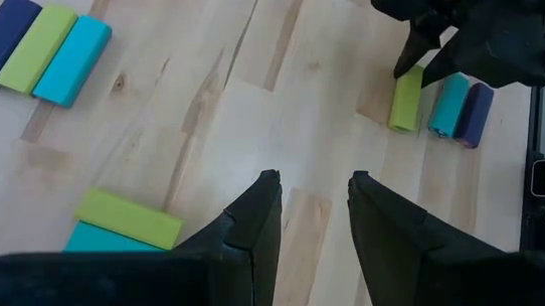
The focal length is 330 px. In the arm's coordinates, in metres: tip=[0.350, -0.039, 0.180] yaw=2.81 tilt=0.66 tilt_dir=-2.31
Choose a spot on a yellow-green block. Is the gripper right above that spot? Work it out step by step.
Yellow-green block: at (32, 55)
Spot straight below the gripper: (234, 200)
Offset right in the picture ≈ -0.162 m
Offset up in the picture ≈ 0.106 m
Picture right, in the arm's axes = (cos(yaw), sin(yaw)) = (cos(2.81), sin(2.81)) = (-0.946, 0.326)
Picture up, in the arm's axes = (-sin(yaw), cos(yaw)) = (-0.326, -0.946)
Move = offset right × picture right + offset up × picture up = -0.162 × (-0.946, 0.326) + 0.106 × (-0.326, -0.946) = (0.119, -0.153) m
New position = tip + move = (0.350, -0.039) + (0.119, -0.153) = (0.469, -0.192) m
Length of the move = √(0.119² + (-0.153)²) = 0.194 m
Lined up (within 0.02 m)? 0.194 ≥ 0.02, so no
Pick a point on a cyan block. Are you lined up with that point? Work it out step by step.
Cyan block: at (74, 60)
Spot straight below the gripper: (234, 200)
Offset right in the picture ≈ -0.134 m
Offset up in the picture ≈ 0.105 m
Picture right, in the arm's axes = (cos(yaw), sin(yaw)) = (cos(2.81), sin(2.81)) = (-0.946, 0.326)
Picture up, in the arm's axes = (-sin(yaw), cos(yaw)) = (-0.326, -0.946)
Move = offset right × picture right + offset up × picture up = -0.134 × (-0.946, 0.326) + 0.105 × (-0.326, -0.946) = (0.093, -0.143) m
New position = tip + move = (0.350, -0.039) + (0.093, -0.143) = (0.443, -0.182) m
Length of the move = √(0.093² + (-0.143)²) = 0.171 m
Lined up (within 0.02 m)? 0.171 ≥ 0.02, so no
